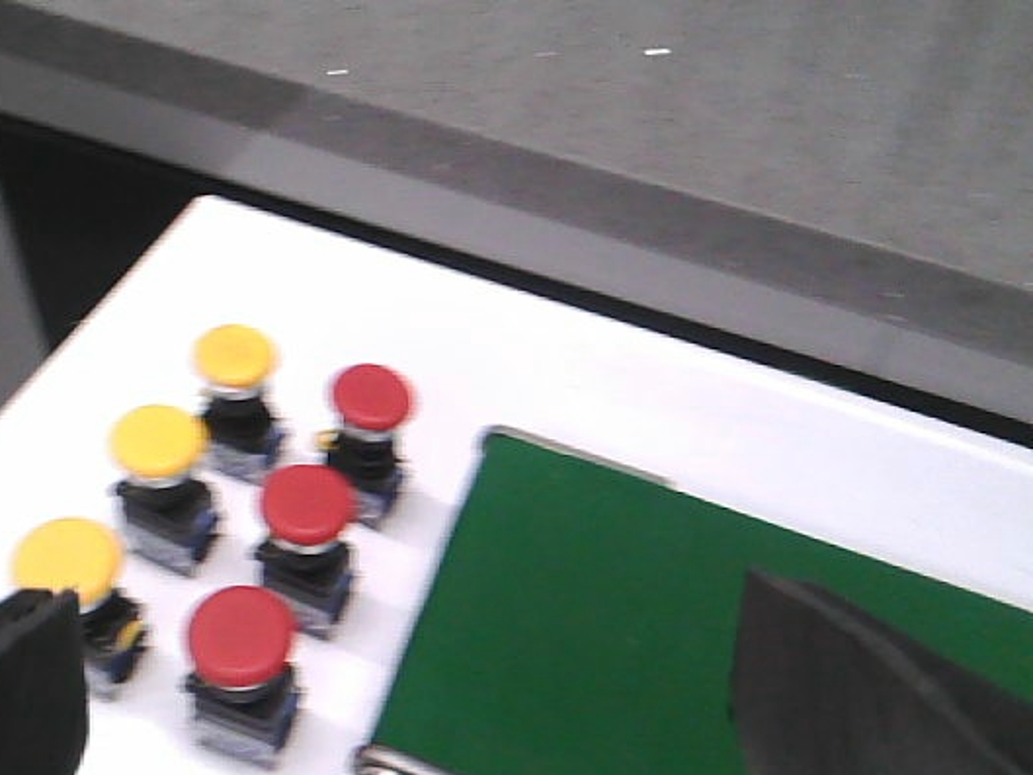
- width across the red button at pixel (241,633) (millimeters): 35
